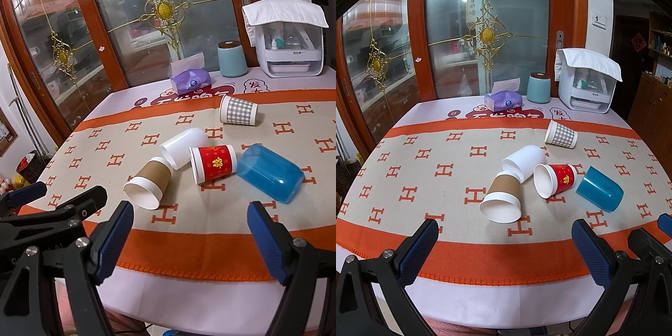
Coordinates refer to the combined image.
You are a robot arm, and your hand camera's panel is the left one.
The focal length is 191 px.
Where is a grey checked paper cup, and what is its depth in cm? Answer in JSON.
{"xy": [238, 115], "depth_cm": 42.6}
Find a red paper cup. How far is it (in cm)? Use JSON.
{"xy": [214, 164], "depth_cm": 32.1}
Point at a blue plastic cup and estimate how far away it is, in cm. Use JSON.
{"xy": [270, 173], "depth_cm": 27.7}
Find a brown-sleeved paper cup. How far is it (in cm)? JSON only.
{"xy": [148, 185], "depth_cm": 31.0}
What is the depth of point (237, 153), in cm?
39.2
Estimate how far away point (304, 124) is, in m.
0.407
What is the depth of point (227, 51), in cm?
62.3
